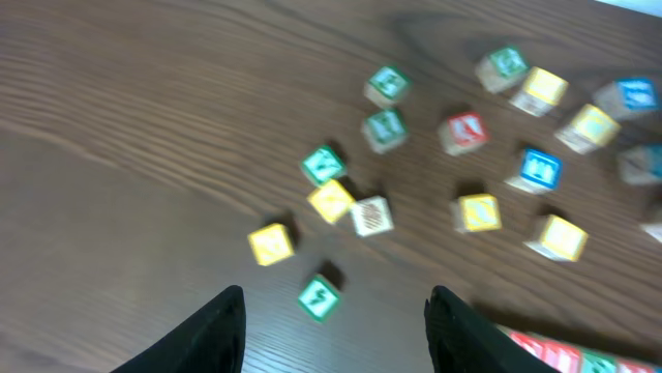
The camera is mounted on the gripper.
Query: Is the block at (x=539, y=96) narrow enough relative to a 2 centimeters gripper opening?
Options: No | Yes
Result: No
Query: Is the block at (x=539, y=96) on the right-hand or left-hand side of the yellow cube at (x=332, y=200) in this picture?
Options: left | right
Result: right
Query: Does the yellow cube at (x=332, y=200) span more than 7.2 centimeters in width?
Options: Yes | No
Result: No
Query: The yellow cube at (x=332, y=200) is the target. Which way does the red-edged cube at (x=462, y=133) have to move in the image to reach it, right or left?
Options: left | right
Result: left
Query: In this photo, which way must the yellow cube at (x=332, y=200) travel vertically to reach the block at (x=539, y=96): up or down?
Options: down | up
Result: up
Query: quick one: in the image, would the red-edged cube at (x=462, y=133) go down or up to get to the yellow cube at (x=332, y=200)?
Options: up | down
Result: down
